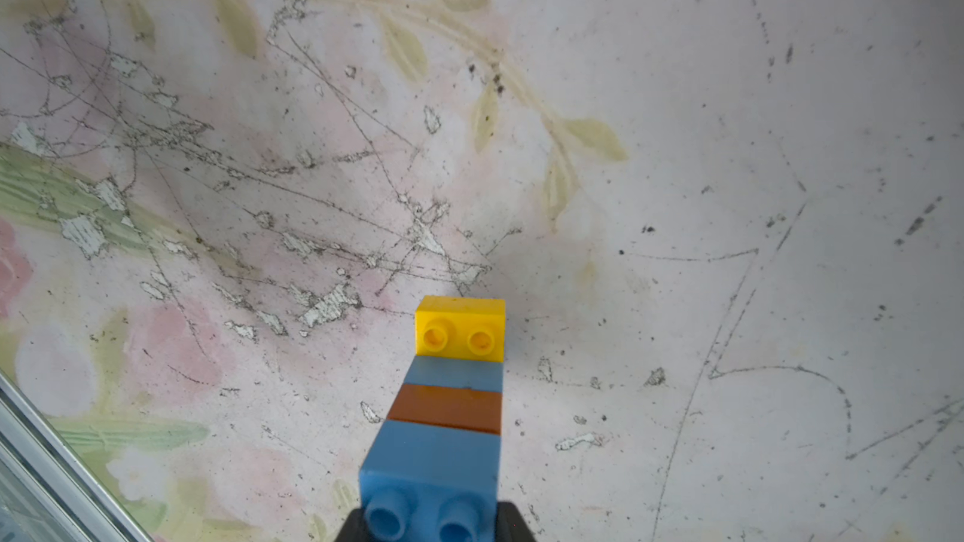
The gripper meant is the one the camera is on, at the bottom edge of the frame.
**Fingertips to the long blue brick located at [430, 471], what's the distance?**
The long blue brick located at [430, 471] is 0.7 in away.

